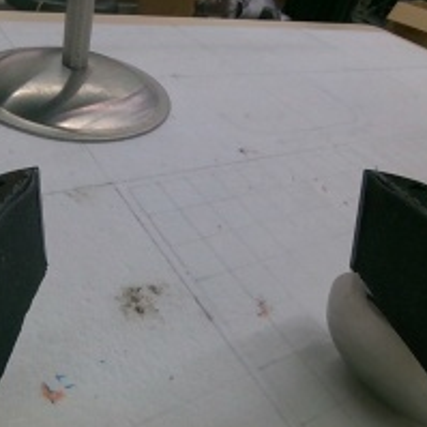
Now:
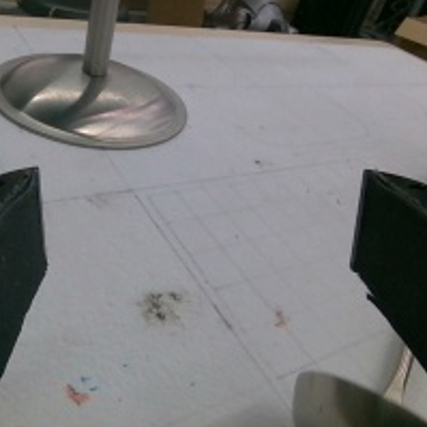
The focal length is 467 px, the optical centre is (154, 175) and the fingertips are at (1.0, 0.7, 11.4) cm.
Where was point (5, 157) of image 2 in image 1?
out of view
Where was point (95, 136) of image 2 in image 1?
[76, 129]
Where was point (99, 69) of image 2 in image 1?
[79, 61]
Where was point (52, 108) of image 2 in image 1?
[32, 102]
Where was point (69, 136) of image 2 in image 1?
[49, 130]
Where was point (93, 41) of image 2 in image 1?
[71, 33]
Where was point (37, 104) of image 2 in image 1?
[17, 99]
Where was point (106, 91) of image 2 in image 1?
[87, 83]
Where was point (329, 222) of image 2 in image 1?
[314, 208]
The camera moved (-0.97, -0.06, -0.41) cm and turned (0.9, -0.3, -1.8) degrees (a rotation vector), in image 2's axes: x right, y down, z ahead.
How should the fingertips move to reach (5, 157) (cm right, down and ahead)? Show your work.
Same point in image 1: out of view, so can't triangulate
Depth by eye: about 26.6 cm
Right of the camera = (x - centre x) * depth / focal length = (5 - 154) * 26.6 / 467 = -8.5 cm
Down from the camera = (y - centre y) * depth / focal length = (157 - 175) * 26.6 / 467 = -1.0 cm
Offset = (right, down, depth) - fingertips = (-8.5, -1.0, 26.6) - (1.0, 0.7, 11.4) = (-9.5, -1.7, 15.2) cm
If I closed now, would that point be between the fingertips? no
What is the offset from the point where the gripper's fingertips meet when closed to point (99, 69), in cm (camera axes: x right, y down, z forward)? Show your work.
Same point in image 1: (79, 61)
Lens distortion: small
Without the rotation = (79, 61) rotated by (-0.9, 0.3, 1.8) degrees = (85, 67)
Disparity in x = 85 - 99 = -14 px
Pixels from centre = 85 - 154 = -69 px
Depth = (focal length * move right - pixels from centre * move ahead) / disparity = (467 * (-0.97) - (-69) * (-0.41)) / (-14) = (-452.99 - 28.29) / (-14) = -481.28 / (-14) = 34.4 cm
Right of the camera = (x - centre x) * depth / focal length = (99 - 154) * 34.4 / 467 = -4.1 cm
Down from the camera = (y - centre y) * depth / focal length = (69 - 175) * 34.4 / 467 = -7.8 cm
Offset = (right, down, depth) - fingertips = (-4.1, -7.8, 34.4) - (1.0, 0.7, 11.4) = (-5.1, -8.5, 23.0) cm
If I closed now, would that point be between the fingertips? no
